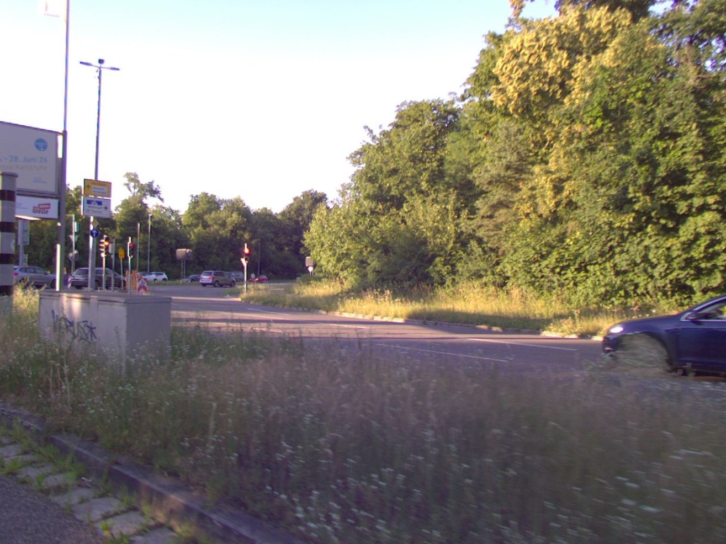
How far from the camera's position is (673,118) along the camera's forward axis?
2134 cm

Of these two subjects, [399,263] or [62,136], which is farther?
[399,263]

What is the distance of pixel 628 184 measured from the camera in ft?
66.5

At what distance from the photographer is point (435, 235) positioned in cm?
3078

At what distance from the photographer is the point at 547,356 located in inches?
440

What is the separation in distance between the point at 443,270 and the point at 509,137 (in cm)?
777

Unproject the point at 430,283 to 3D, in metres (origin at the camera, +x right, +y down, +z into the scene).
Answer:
(3.41, 0.56, 28.63)

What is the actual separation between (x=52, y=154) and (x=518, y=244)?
1839 cm

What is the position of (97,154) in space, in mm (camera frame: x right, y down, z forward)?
(-16961, -7266, 33773)

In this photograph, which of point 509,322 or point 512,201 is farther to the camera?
point 512,201

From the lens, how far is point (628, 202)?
794 inches

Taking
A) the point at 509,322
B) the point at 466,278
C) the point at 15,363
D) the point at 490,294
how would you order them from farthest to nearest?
the point at 466,278 > the point at 490,294 > the point at 509,322 > the point at 15,363

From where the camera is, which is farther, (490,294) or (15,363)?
(490,294)

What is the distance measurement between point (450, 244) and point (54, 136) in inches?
805

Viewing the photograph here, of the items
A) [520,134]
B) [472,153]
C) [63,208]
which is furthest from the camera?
[472,153]

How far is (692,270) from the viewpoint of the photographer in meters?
20.1

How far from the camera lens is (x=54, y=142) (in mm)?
12763

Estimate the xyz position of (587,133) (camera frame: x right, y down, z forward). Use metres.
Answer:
(9.56, -5.78, 24.20)

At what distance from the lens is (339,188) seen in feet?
131

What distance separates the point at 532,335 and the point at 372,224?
1836 centimetres

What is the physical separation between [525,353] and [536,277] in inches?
556

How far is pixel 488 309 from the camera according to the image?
23.9 meters

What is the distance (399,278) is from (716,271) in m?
13.9
